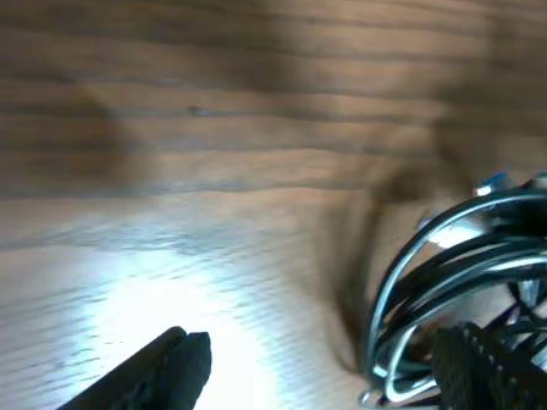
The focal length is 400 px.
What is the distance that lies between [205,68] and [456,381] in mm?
115

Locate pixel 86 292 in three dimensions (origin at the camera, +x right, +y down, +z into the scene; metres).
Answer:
(-0.059, 0.028, 0.134)

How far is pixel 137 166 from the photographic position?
131mm

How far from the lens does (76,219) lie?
0.13 metres

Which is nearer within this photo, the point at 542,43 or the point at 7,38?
the point at 7,38

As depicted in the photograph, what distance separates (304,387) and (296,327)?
0.107 feet

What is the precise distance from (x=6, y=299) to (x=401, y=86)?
0.517 feet

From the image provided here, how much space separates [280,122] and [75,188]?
0.227 ft

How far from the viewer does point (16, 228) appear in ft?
0.40

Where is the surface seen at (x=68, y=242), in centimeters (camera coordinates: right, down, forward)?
(-6.2, 1.1, 12.8)

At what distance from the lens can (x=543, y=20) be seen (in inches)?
7.30

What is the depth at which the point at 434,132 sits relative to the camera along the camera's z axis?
0.17m

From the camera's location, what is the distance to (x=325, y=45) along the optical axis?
5.69 inches

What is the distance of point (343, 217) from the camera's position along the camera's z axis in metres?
0.17

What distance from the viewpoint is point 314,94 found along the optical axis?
0.15 m

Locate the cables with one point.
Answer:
(480, 258)

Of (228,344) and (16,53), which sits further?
(228,344)
